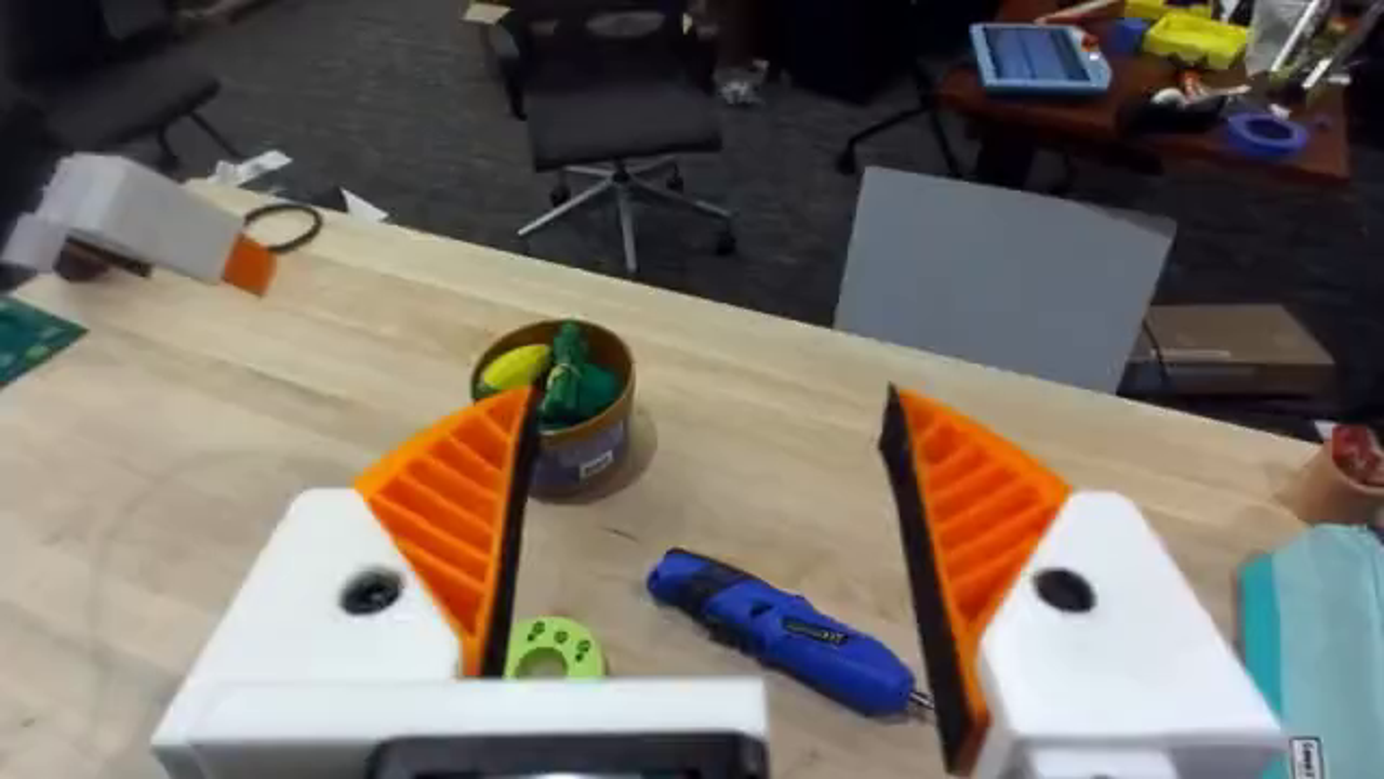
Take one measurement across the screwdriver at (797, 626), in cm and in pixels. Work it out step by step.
True size ≈ 5.2 cm
Opposite edges: (777, 668), (810, 602)
Apparent size = sqrt((810 - 777)^2 + (668 - 602)^2) = 74 px
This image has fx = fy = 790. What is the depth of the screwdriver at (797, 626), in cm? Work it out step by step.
Distance from the camera = focal length * true size / apparent size = 790 * 5.2 / 74 = 55.5 cm
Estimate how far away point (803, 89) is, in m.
3.105
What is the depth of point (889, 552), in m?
0.663
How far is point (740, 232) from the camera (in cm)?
239.1
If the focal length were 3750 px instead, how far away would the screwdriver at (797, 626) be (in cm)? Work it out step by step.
Distance from the camera = focal length * true size / apparent size = 3750 * 5.2 / 74 = 263.5 cm
